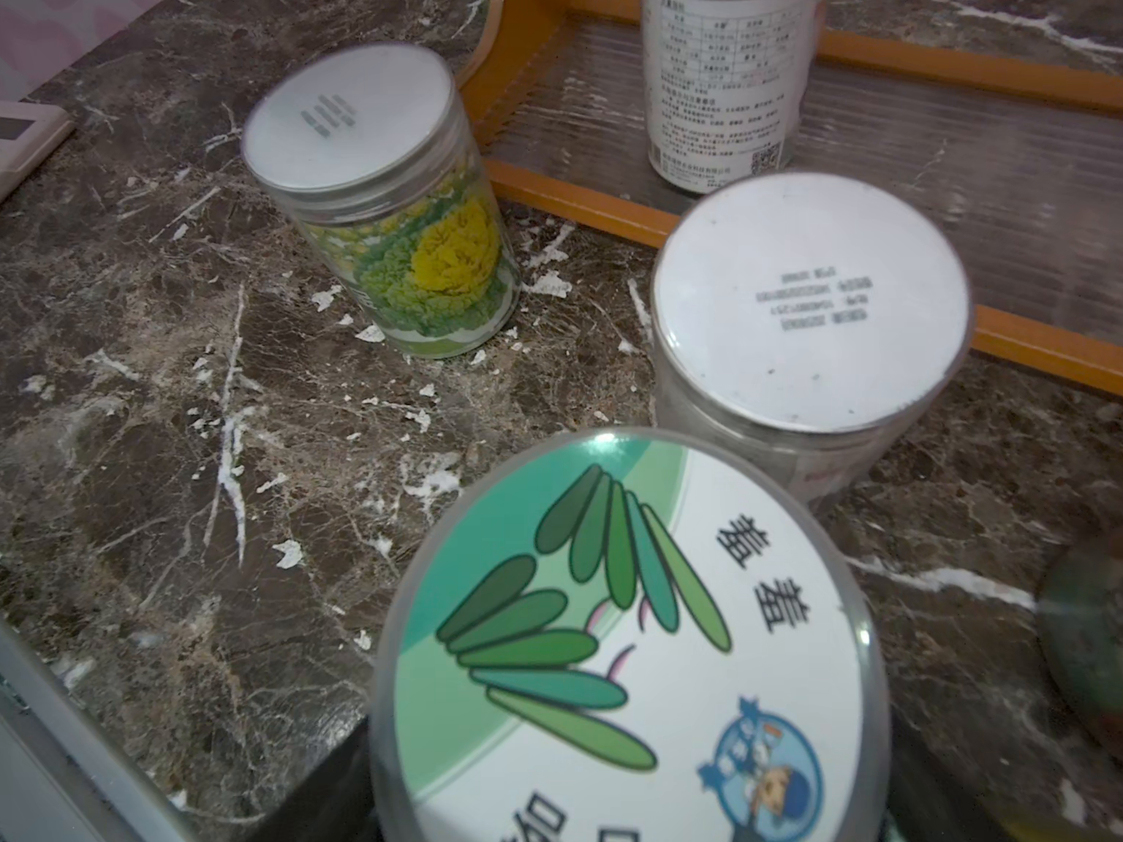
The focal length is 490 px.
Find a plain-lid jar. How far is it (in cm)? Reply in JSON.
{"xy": [808, 284], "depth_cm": 13.7}
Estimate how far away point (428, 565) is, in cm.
8.8
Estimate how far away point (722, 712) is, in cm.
7.6
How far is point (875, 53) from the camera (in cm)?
30.9
